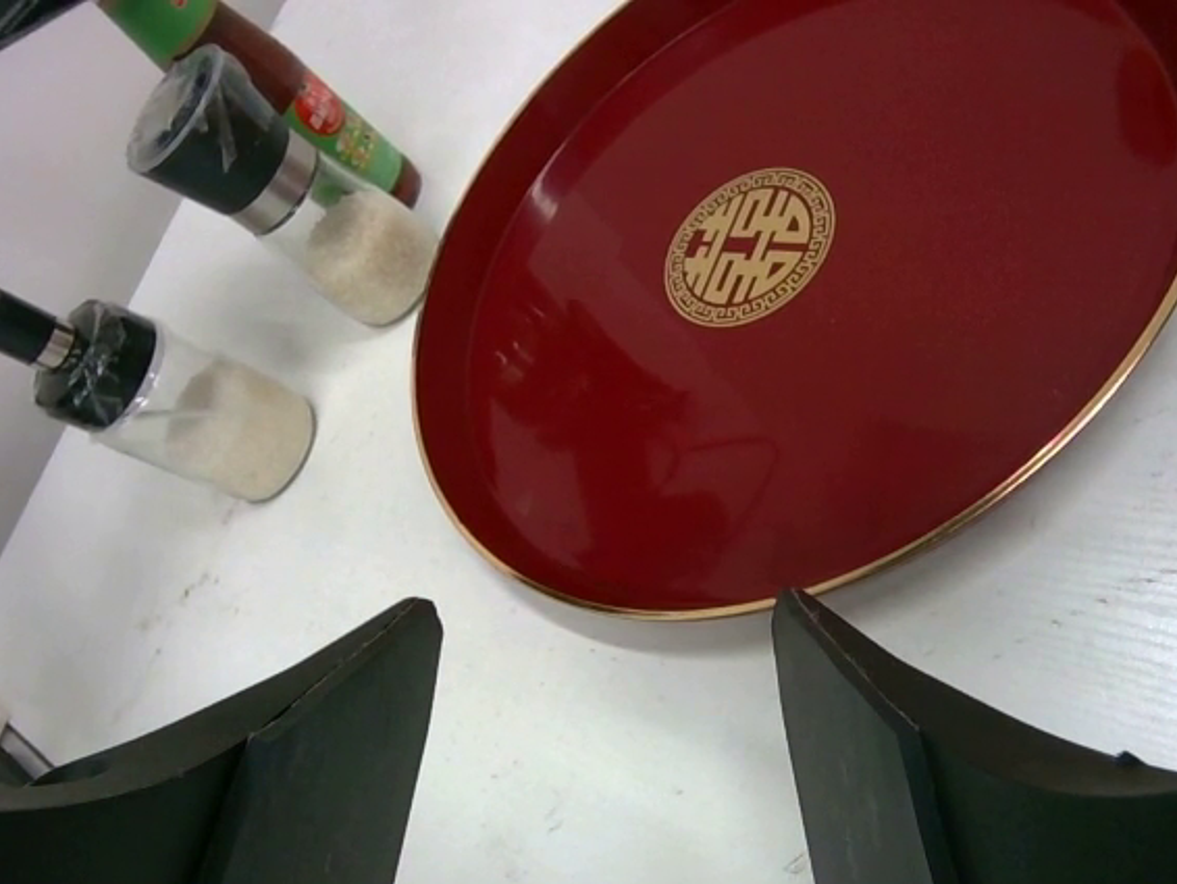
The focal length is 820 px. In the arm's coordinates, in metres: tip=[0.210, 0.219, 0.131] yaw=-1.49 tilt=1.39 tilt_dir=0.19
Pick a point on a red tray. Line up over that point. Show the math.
Red tray: at (797, 271)
Spot straight below the gripper: (827, 726)
Gap right in the picture ~ 0.014 m, after correcting for the viewing angle (in raw pixels, the point is left of the landing spot)
Gap up in the picture ~ 0.157 m
Picture right, in the arm's axes = (cos(yaw), sin(yaw)) = (cos(-1.49), sin(-1.49)) = (0.081, -0.997)
Picture up, in the arm's axes = (-sin(yaw), cos(yaw)) = (0.997, 0.081)
Move = gap right * picture right + gap up * picture up = 0.014 * (0.081, -0.997) + 0.157 * (0.997, 0.081) = (0.158, -0.001) m
Target = tip + move = (0.210, 0.219) + (0.158, -0.001) = (0.368, 0.218) m
Distance to move = sqrt(0.158**2 + (-0.001)**2) = 0.158 m
Lined up to begin with (within 0.02 m)? 0.158 >= 0.02, so no
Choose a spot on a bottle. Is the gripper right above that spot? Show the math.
Bottle: at (196, 414)
Spot straight below the gripper: (827, 726)
Gap right in the picture ~ -0.261 m
Gap up in the picture ~ 0.167 m
Picture right, in the arm's axes = (cos(yaw), sin(yaw)) = (cos(-1.49), sin(-1.49)) = (0.081, -0.997)
Picture up, in the arm's axes = (-sin(yaw), cos(yaw)) = (0.997, 0.081)
Move = gap right * picture right + gap up * picture up = -0.261 * (0.081, -0.997) + 0.167 * (0.997, 0.081) = (0.145, 0.274) m
Target = tip + move = (0.210, 0.219) + (0.145, 0.274) = (0.355, 0.493) m
Distance to move = sqrt(0.145**2 + 0.274**2) = 0.310 m
Lined up (within 0.02 m)? 0.310 >= 0.02, so no
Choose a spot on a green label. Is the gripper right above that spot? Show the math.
Green label: at (321, 115)
Spot straight below the gripper: (827, 726)
Gap right in the picture ~ -0.196 m
Gap up in the picture ~ 0.319 m
Picture right, in the arm's axes = (cos(yaw), sin(yaw)) = (cos(-1.49), sin(-1.49)) = (0.081, -0.997)
Picture up, in the arm's axes = (-sin(yaw), cos(yaw)) = (0.997, 0.081)
Move = gap right * picture right + gap up * picture up = -0.196 * (0.081, -0.997) + 0.319 * (0.997, 0.081) = (0.302, 0.221) m
Target = tip + move = (0.210, 0.219) + (0.302, 0.221) = (0.512, 0.440) m
Distance to move = sqrt(0.302**2 + 0.221**2) = 0.374 m
Lined up (within 0.02 m)? 0.374 >= 0.02, so no
